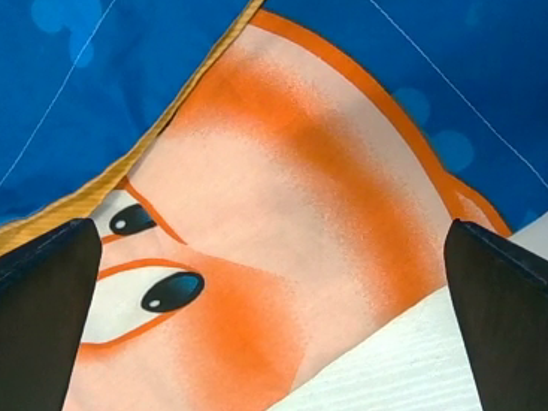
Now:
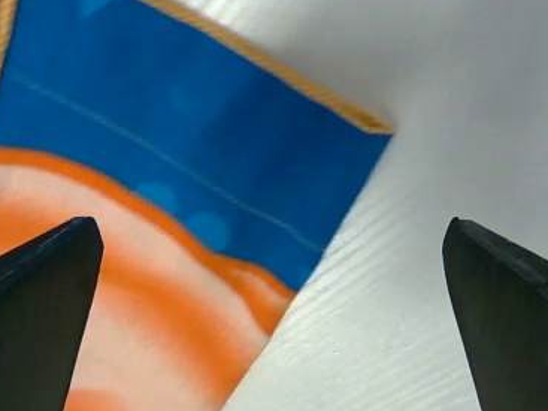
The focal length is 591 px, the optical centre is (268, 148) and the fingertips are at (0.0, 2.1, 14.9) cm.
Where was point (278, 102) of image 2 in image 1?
out of view
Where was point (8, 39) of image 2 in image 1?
out of view
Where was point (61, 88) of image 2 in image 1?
out of view
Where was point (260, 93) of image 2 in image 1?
out of view
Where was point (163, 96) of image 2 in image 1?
[459, 10]
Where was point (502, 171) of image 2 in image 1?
out of view
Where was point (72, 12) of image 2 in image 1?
out of view
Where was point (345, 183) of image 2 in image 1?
out of view
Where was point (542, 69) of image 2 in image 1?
out of view
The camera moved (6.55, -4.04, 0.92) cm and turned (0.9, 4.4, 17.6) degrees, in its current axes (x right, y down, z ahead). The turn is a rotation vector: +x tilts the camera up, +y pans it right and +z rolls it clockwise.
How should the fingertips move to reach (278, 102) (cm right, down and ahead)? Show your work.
Match in image 1: out of view, so can't triangulate
Depth: about 18.2 cm
Right of the camera = (x - centre x) * depth / focal length = (278 - 268) * 18.2 / 591 = 0.3 cm
Down from the camera = (y - centre y) * depth / focal length = (102 - 148) * 18.2 / 591 = -1.4 cm
Offset = (right, down, depth) - fingertips = (0.3, -1.4, 18.2) - (0.0, 2.1, 14.9) = (0.3, -3.5, 3.3) cm
Between the fingers? no
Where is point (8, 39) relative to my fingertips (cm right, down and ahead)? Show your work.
Match in image 1: out of view, so can't triangulate
Depth: about 19.1 cm
Right of the camera = (x - centre x) * depth / focal length = (8 - 268) * 19.1 / 591 = -8.4 cm
Down from the camera = (y - centre y) * depth / focal length = (39 - 148) * 19.1 / 591 = -3.5 cm
Offset = (right, down, depth) - fingertips = (-8.4, -3.5, 19.1) - (0.0, 2.1, 14.9) = (-8.4, -5.6, 4.2) cm
Between the fingers? no
